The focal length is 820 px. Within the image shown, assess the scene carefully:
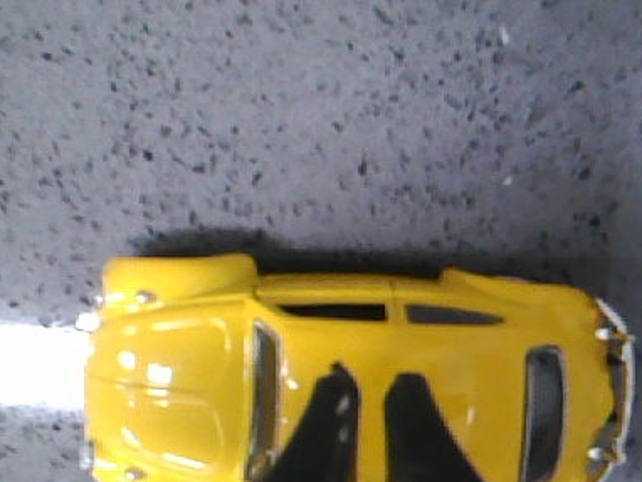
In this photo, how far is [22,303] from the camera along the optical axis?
0.583ft

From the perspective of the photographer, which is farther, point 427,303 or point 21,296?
point 21,296

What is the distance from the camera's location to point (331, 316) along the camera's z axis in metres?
0.15

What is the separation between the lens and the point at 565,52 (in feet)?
0.57

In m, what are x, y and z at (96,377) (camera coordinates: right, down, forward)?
(-0.042, 0.026, 0.160)

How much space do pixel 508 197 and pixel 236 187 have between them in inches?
2.31

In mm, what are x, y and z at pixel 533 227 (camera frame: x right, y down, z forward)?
(46, -3, 176)

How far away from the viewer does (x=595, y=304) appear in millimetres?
163

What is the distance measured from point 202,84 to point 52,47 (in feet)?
0.10

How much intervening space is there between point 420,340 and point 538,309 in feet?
0.09

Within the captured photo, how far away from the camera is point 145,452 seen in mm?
158

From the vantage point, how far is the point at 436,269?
0.581 ft

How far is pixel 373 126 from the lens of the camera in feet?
0.57

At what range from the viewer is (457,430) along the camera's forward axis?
14.2cm

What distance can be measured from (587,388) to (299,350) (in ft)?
0.18

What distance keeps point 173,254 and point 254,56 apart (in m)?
0.05

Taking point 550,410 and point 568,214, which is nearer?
point 550,410

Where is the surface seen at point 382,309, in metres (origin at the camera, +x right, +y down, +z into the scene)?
(0.011, 0.013, 0.151)

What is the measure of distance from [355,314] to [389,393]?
0.04 metres

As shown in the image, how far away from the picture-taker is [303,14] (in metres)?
0.17
